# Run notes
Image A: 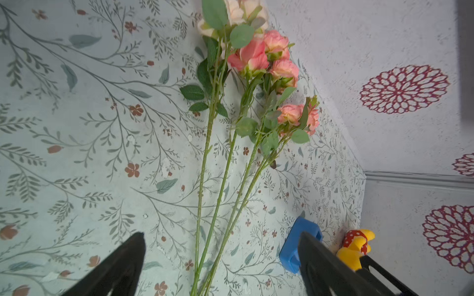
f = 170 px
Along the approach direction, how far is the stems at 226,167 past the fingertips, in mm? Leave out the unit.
178
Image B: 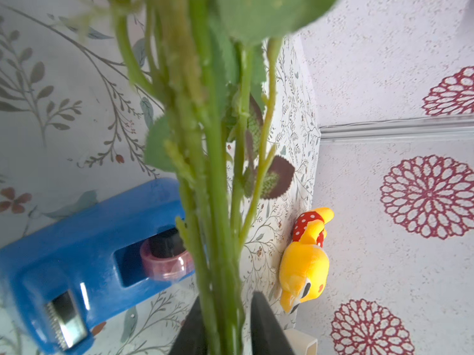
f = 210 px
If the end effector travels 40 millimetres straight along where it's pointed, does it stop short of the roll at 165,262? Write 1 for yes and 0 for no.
0
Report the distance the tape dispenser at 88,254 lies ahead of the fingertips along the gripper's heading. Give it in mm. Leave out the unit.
14
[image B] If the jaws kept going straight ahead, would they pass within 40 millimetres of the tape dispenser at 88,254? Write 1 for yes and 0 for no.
0
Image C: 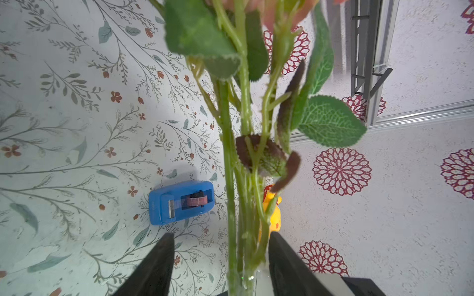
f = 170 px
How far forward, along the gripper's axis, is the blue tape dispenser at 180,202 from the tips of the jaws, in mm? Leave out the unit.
141
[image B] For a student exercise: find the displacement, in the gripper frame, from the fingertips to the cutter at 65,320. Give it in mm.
71 left; 0 down; 8 back
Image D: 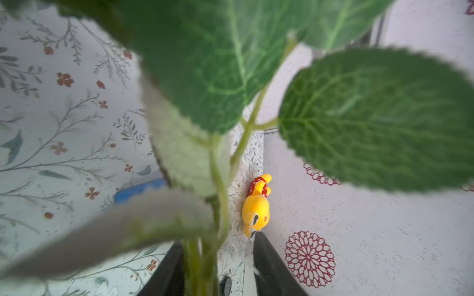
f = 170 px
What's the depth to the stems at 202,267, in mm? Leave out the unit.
63
